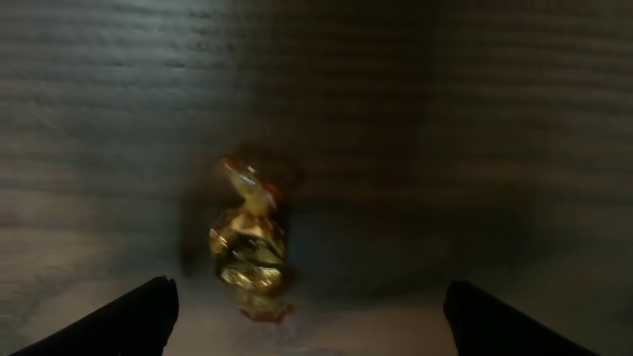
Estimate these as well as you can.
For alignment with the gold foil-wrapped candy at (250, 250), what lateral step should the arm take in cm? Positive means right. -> -1.7
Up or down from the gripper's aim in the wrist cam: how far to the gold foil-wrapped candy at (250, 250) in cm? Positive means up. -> 1.7
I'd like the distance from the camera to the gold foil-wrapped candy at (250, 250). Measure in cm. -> 8.6
